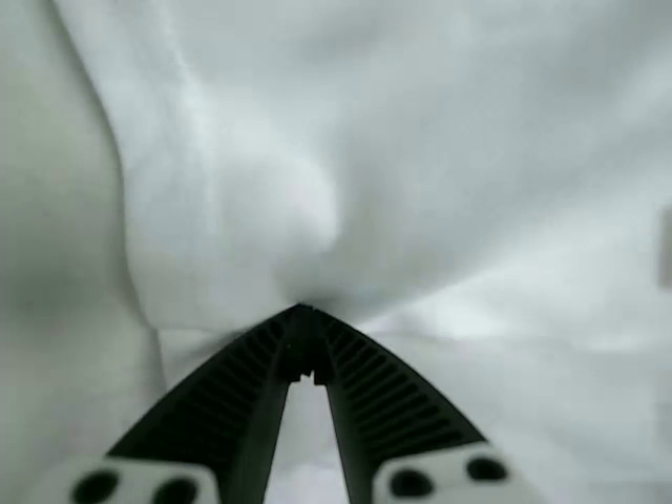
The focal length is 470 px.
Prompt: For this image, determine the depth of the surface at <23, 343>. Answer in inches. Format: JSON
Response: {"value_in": 4.8}

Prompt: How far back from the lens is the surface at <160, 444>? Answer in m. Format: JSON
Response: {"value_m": 0.094}

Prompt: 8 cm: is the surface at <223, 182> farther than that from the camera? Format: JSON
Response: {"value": true}

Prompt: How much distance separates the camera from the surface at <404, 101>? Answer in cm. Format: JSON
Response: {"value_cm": 11.4}

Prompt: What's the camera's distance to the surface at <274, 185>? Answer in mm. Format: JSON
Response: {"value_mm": 129}

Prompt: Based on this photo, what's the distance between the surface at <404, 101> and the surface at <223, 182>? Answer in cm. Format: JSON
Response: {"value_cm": 5.2}

